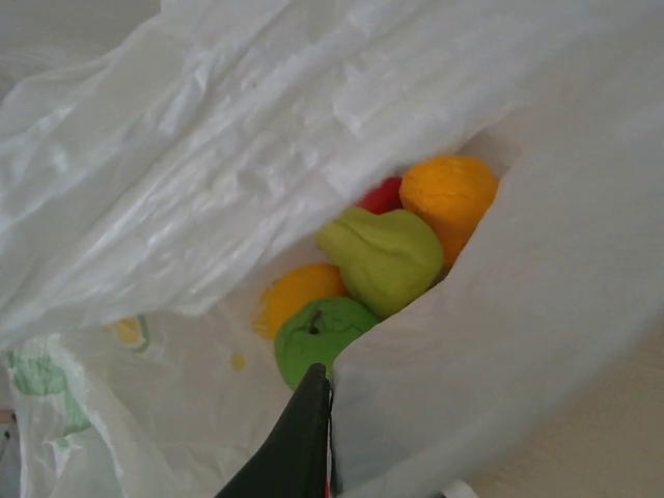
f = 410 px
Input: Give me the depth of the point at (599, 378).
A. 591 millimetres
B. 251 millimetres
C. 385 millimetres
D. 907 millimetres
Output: B.
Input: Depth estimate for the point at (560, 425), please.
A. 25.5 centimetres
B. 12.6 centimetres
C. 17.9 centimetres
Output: A.
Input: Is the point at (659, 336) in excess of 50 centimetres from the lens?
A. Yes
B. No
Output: B.
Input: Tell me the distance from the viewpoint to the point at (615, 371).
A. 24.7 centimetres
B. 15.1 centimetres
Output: A.
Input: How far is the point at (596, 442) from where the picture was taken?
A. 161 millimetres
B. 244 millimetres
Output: B.
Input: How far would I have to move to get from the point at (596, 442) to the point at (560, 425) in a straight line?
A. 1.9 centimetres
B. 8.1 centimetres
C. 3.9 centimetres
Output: A.
